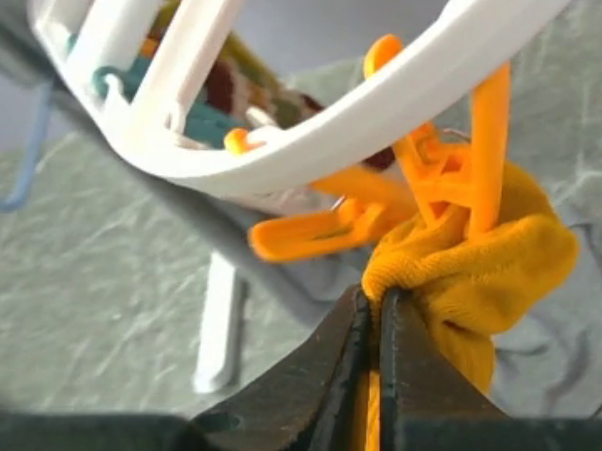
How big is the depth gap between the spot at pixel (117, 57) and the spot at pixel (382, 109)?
12.9 cm
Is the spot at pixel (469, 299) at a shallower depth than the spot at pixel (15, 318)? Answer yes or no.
yes
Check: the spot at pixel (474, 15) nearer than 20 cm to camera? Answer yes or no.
yes
